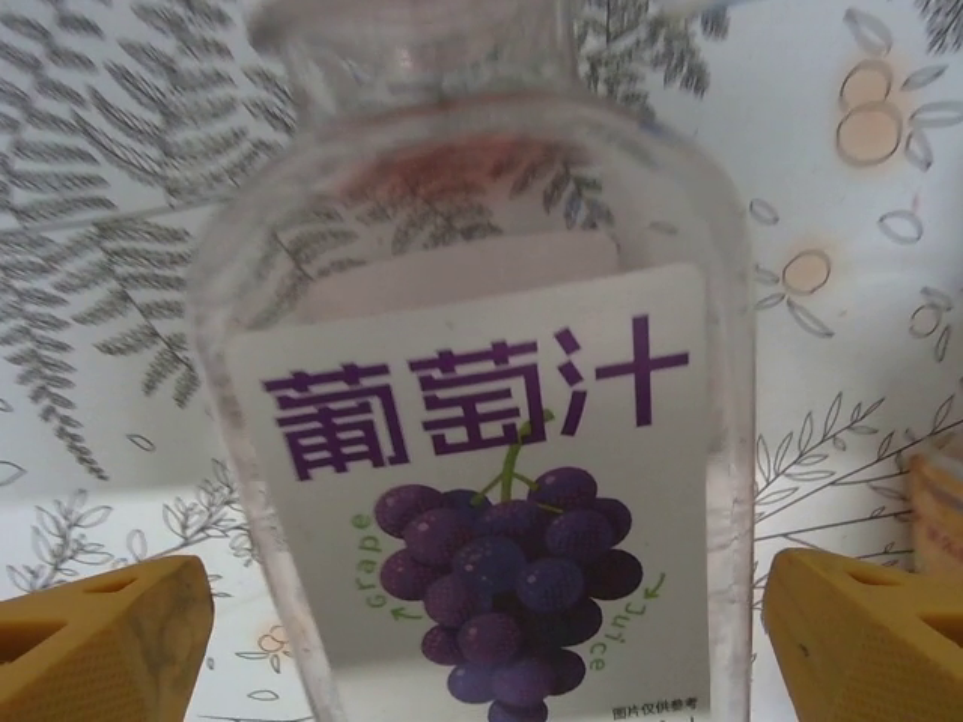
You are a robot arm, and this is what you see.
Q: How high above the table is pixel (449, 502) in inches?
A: 1.6 inches
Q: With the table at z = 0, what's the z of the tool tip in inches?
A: 1.1 inches
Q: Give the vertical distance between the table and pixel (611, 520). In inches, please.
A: 1.6 inches
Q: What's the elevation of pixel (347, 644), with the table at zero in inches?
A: 1.6 inches
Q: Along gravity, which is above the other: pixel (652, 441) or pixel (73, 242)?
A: pixel (652, 441)
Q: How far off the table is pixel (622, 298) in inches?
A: 1.7 inches
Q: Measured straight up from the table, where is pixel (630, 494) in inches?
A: 1.6 inches
